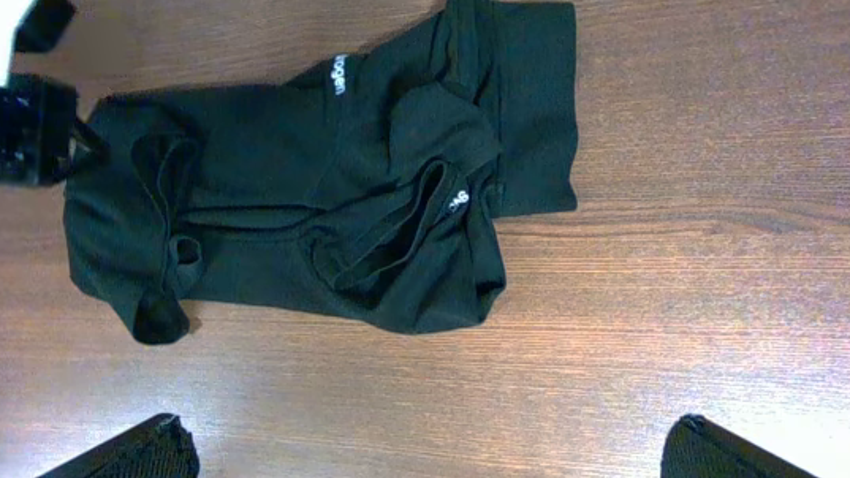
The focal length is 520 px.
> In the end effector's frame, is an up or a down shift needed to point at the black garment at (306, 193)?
Down.
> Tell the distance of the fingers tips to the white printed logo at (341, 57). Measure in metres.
0.412 m.
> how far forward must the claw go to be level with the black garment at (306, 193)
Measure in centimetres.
35.5 cm.
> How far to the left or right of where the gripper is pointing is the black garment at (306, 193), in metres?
0.106 m left.
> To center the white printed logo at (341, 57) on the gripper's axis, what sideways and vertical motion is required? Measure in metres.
0.076 m left and 0.042 m up.
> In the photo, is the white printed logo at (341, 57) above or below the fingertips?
Above.
